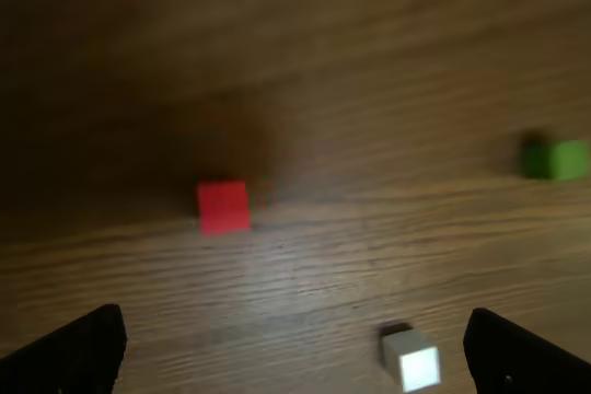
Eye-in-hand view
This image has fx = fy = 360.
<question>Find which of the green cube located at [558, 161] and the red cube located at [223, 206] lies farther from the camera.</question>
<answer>The green cube.</answer>
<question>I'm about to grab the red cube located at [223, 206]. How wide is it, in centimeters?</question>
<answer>3.0 cm.</answer>
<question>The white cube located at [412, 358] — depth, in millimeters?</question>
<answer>229 mm.</answer>
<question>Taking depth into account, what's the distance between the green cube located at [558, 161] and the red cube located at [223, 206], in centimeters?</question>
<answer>23.9 cm.</answer>
